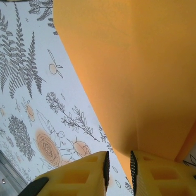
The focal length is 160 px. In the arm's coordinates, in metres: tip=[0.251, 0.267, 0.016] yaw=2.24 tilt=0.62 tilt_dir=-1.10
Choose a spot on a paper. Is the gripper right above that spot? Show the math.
Paper: pixel (159, 72)
Where the gripper would land: (126, 152)
Offset right in the image ≈ 0.018 m
Offset up in the image ≈ 0.051 m
Image right, in the arm's axes = (cos(yaw), sin(yaw)) = (cos(2.24), sin(2.24)) = (-0.620, 0.784)
Image up, in the arm's axes = (-sin(yaw), cos(yaw)) = (-0.784, -0.620)
Move = offset right × image right + offset up × image up = 0.018 × (-0.620, 0.784) + 0.051 × (-0.784, -0.620) = (-0.051, -0.018) m
Goal = tip + move = (0.251, 0.267) + (-0.051, -0.018) = (0.200, 0.249) m
Length of the move = √((-0.051)² + (-0.018)²) = 0.054 m
Lined up (within 0.02 m)? 0.054 ≥ 0.02, so no
